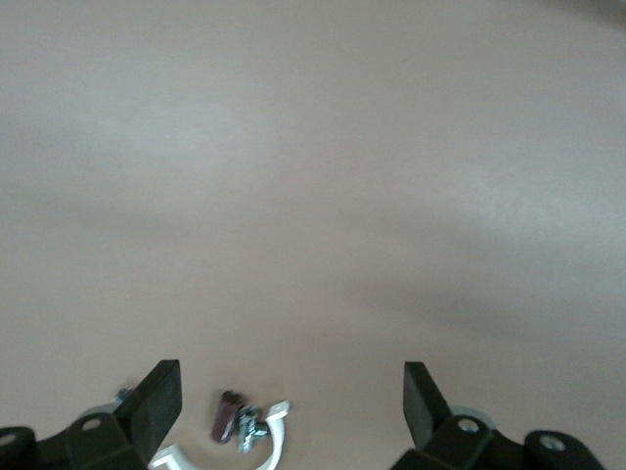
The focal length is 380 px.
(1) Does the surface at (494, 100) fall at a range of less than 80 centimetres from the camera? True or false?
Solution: True
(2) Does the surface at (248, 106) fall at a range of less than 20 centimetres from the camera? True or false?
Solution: False
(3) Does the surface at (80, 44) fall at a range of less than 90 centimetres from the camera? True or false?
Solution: True
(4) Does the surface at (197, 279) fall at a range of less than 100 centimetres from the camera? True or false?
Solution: True
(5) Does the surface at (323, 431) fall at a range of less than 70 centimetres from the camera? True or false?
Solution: True
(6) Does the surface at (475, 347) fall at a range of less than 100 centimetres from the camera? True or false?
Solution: True
